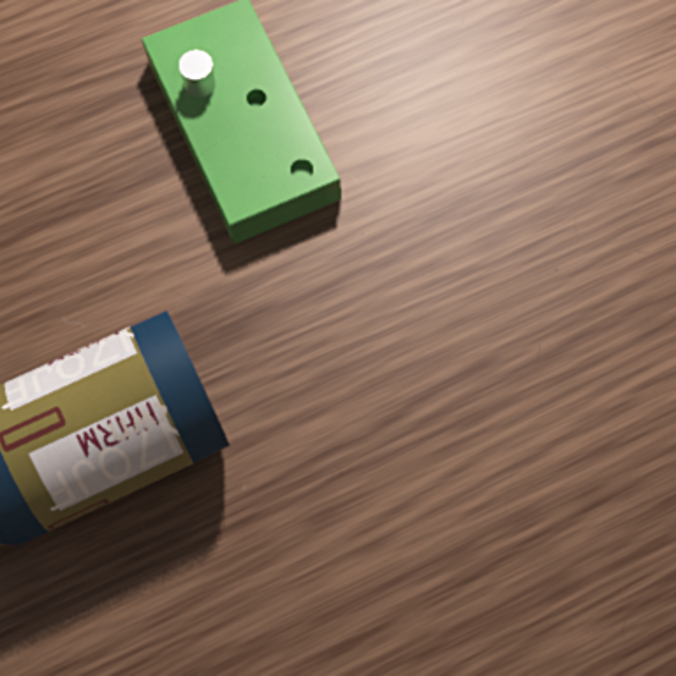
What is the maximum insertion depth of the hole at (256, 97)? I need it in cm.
0.6cm
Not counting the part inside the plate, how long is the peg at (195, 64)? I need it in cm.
1.5cm
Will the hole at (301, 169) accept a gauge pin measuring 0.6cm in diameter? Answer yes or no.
yes
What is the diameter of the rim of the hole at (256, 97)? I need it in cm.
0.9cm
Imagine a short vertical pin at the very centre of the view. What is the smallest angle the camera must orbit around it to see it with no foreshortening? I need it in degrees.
71 deg
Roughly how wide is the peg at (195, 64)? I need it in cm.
1.3cm
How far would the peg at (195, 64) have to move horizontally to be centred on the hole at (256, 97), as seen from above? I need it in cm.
2.5cm
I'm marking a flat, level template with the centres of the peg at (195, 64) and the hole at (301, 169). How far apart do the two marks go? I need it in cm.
5.9cm
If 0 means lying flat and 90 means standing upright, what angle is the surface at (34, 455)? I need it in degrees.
20 deg
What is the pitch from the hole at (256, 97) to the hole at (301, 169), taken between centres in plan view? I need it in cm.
3.9cm
